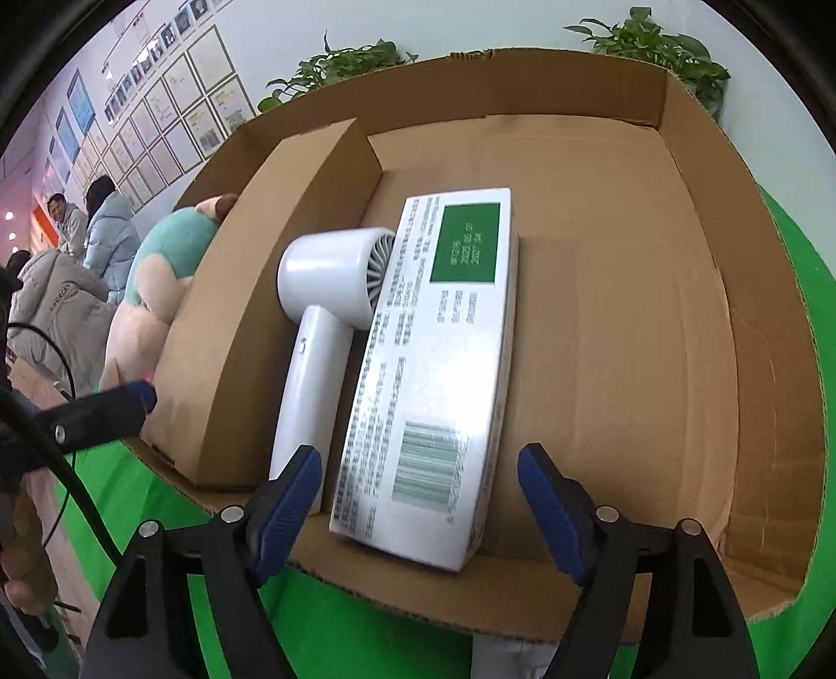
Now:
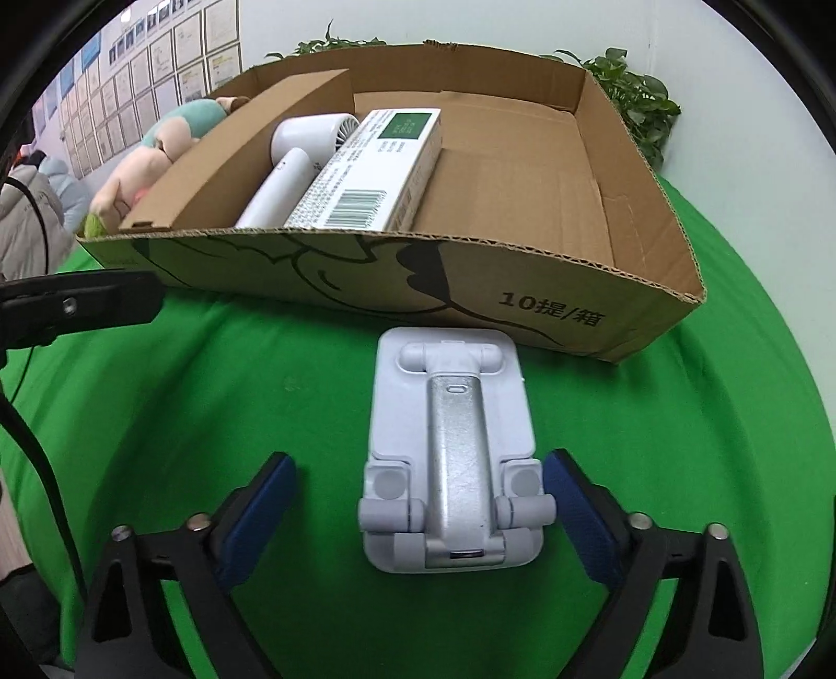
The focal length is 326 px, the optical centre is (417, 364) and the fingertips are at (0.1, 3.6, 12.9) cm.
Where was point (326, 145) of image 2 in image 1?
[355, 295]
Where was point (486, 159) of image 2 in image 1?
[576, 248]
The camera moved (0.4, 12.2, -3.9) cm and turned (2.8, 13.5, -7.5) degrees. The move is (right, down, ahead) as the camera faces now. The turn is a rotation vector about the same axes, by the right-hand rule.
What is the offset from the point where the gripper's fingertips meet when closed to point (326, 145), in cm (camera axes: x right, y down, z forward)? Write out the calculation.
In image 1: (355, 295)
Lens distortion: too large to triangulate
Estimated depth ~ 18.4 cm
Right of the camera ~ -6.4 cm
Down from the camera ~ -15.3 cm
Offset = (right, down, depth) - fingertips = (-6.4, -15.3, 18.4) - (0.1, 3.6, 12.9) = (-6.5, -18.9, 5.5) cm
If I closed now, would that point be between the fingertips? no
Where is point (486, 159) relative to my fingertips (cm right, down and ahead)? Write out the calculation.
In image 1: (576, 248)
Lens distortion: too large to triangulate
Estimated depth ~ 22.5 cm
Right of the camera ~ 5.7 cm
Down from the camera ~ -16.8 cm
Offset = (right, down, depth) - fingertips = (5.7, -16.8, 22.5) - (0.1, 3.6, 12.9) = (5.6, -20.4, 9.6) cm
If I closed now, would that point be between the fingertips? no
